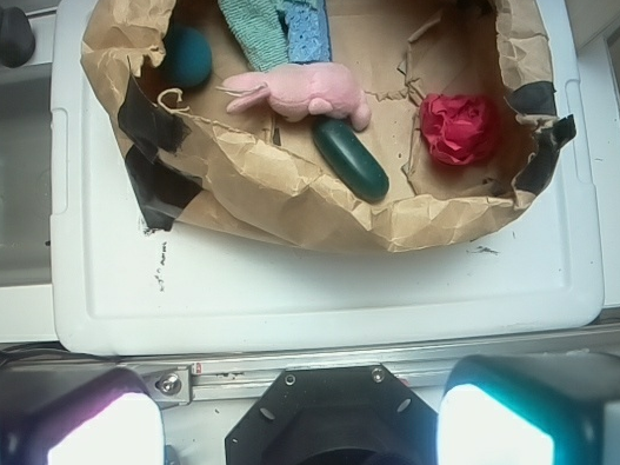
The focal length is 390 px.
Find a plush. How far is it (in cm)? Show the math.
Location: (302, 91)
Edges: (223, 80), (366, 99)
Size in pixels = sqrt((366 - 223)^2 + (99 - 80)^2) = 144 px
True size: about 10.1 cm
Depth = focal length * true size / size in pixels = 390 * 10.1 / 144 = 27.4 cm
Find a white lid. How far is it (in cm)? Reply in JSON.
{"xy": [318, 304], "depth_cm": 28.4}
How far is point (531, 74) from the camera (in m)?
0.19
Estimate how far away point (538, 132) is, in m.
0.18
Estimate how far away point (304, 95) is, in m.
0.26
